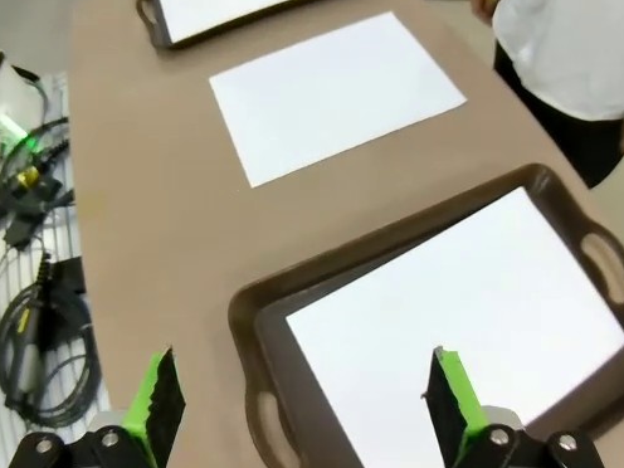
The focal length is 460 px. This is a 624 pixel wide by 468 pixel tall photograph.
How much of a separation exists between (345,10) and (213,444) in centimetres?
62.7

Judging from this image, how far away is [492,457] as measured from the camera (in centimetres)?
9.1

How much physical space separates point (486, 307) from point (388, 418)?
14.5 cm

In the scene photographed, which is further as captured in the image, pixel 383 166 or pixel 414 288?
pixel 383 166

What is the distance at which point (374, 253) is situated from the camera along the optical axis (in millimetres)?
461

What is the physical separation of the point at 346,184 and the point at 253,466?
319 mm

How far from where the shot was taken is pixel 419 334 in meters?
0.427

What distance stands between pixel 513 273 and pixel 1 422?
2.547 ft

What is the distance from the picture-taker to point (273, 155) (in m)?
0.546

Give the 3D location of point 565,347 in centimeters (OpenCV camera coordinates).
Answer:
(25.5, 11.5, 39.8)

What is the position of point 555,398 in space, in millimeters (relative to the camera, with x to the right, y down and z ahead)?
(237, 161, 379)

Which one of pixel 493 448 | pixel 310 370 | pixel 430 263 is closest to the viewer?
pixel 493 448

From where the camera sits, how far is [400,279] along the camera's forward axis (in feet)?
1.485

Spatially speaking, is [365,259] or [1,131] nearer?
[365,259]

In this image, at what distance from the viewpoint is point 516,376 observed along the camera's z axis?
1.296 ft

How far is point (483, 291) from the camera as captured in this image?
436 millimetres

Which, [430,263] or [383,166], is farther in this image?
[383,166]

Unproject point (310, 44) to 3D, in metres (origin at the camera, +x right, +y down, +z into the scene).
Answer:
(-0.002, -0.276, 0.625)

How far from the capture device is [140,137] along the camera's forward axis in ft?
1.934

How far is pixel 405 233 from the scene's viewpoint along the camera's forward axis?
1.508ft

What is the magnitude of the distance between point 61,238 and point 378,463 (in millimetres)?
624

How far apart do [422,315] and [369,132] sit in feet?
0.768

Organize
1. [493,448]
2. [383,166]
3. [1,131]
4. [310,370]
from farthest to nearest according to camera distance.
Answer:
1. [1,131]
2. [383,166]
3. [310,370]
4. [493,448]
